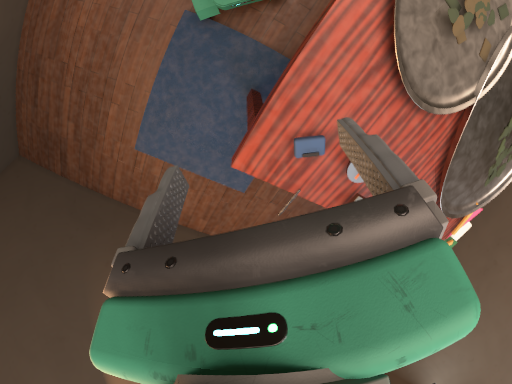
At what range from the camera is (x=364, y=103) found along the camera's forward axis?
1.801 feet

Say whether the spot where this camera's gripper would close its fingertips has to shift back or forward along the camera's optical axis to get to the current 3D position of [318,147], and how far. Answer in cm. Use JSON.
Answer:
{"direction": "forward", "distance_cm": 46.0}

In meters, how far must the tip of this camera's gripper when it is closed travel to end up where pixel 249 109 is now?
0.899

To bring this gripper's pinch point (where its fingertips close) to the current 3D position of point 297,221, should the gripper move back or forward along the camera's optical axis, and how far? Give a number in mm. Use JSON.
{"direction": "back", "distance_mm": 85}

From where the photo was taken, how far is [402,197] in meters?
0.058

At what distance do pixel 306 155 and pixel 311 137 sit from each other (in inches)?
2.05

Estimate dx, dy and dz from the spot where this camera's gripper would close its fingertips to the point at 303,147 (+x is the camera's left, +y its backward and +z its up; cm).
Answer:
(-12.9, -45.8, 9.6)

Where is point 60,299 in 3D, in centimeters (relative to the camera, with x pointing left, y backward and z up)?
(118.5, -91.6, -65.2)

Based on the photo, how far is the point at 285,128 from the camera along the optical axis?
595mm

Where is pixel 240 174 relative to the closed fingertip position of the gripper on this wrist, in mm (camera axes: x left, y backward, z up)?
(108, -1419, 95)

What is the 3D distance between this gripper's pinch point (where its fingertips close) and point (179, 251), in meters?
0.096

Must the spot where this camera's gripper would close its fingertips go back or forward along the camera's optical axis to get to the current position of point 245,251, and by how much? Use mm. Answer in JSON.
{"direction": "back", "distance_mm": 88}

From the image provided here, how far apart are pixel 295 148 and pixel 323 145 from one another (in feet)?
0.262

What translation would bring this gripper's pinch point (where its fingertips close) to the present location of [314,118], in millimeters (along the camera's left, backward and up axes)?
(-156, -428, 171)

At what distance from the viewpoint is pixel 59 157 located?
4.503ft

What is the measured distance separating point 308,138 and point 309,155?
4.8cm

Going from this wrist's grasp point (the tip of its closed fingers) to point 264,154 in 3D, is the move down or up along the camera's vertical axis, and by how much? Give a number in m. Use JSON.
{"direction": "up", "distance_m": 0.081}

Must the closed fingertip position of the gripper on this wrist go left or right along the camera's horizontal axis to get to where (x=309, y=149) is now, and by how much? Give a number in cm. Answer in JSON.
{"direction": "right", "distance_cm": 14.7}

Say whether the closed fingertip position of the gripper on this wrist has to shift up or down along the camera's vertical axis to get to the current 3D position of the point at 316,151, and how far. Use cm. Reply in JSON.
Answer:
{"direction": "up", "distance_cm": 8.8}

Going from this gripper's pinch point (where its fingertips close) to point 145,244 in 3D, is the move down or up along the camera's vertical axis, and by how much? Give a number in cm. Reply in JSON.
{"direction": "down", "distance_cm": 5.1}
